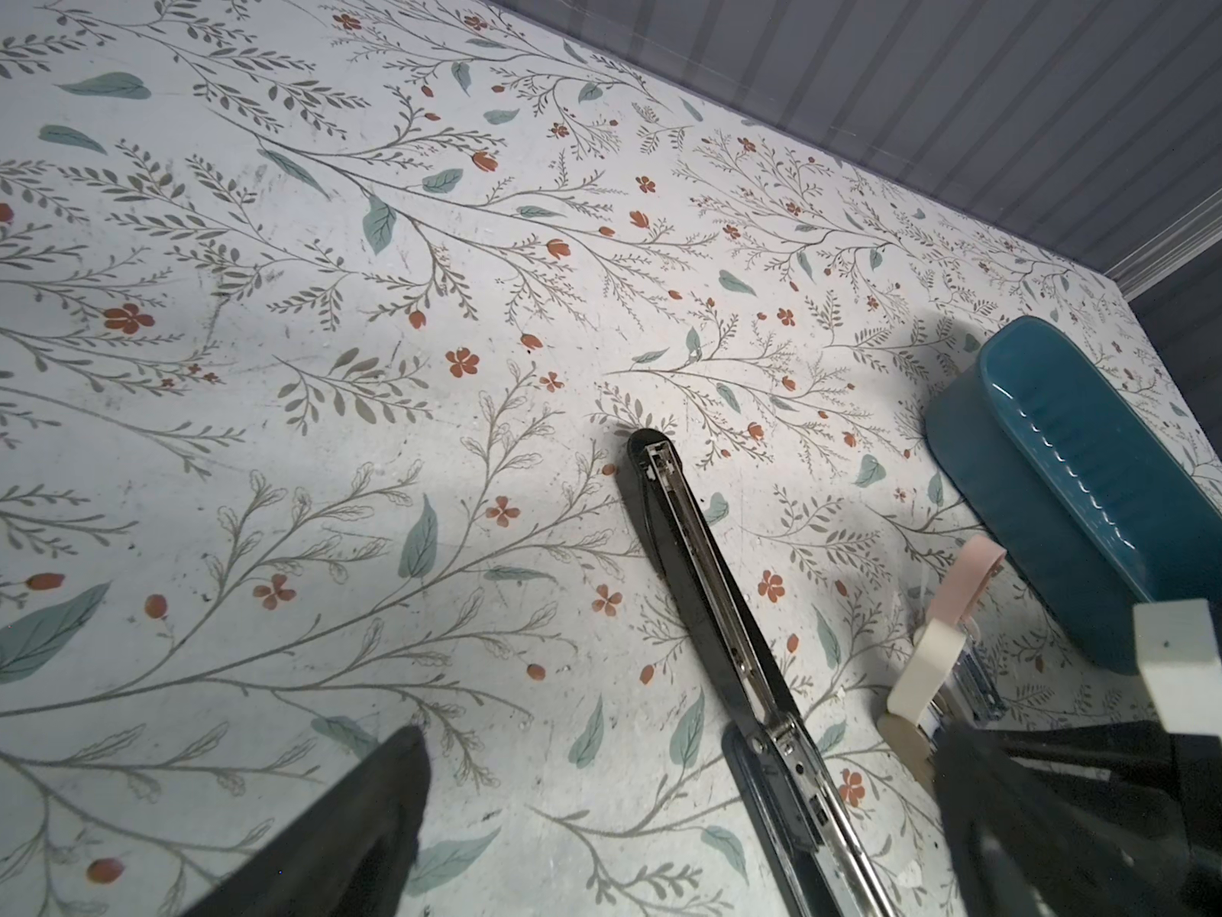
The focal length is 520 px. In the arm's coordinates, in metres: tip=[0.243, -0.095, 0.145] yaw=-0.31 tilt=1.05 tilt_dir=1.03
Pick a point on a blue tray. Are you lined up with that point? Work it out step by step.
Blue tray: at (1029, 488)
Spot straight below the gripper: (545, 776)
Offset right in the image ≈ 0.283 m
Offset up in the image ≈ 0.149 m
Image right, in the arm's axes = (cos(yaw), sin(yaw)) = (cos(-0.31), sin(-0.31)) = (0.952, -0.305)
Image up, in the arm's axes = (-sin(yaw), cos(yaw)) = (0.305, 0.952)
Move = offset right * image right + offset up * image up = 0.283 * (0.952, -0.305) + 0.149 * (0.305, 0.952) = (0.315, 0.056) m
Target = tip + move = (0.243, -0.095) + (0.315, 0.056) = (0.558, -0.039) m
Length of the move = sqrt(0.315^2 + 0.056^2) = 0.320 m
Lined up (within 0.02 m)? 0.320 >= 0.02, so no
